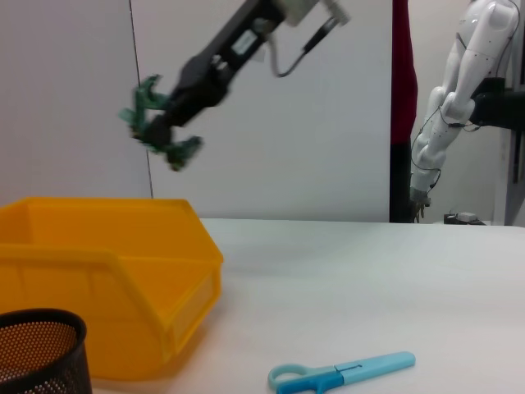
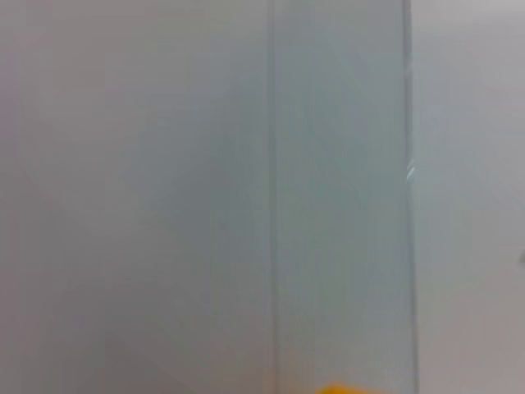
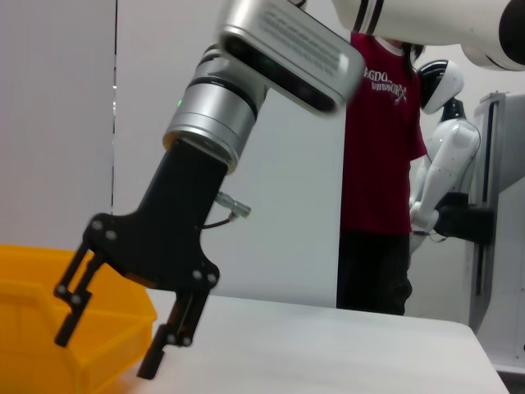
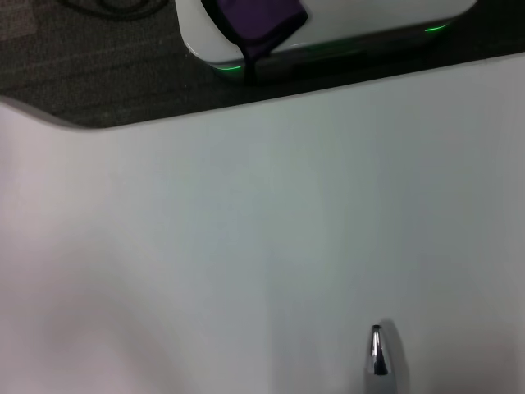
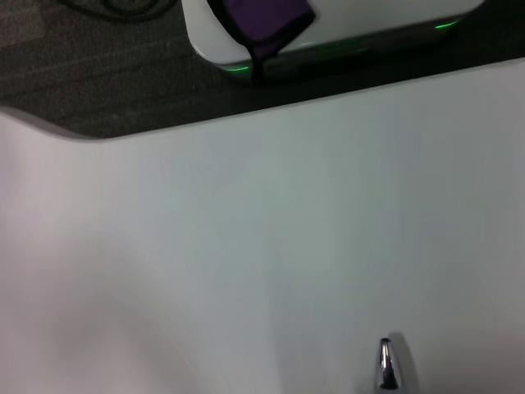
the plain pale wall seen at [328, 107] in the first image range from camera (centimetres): 76.9
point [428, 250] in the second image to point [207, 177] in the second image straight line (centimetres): 44.3
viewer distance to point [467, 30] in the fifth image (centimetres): 87.1
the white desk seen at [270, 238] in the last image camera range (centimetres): 18.8
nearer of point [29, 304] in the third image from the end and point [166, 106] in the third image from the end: point [29, 304] in the third image from the end
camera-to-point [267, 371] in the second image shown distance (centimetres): 65.0
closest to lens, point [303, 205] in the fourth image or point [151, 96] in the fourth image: point [303, 205] in the fourth image
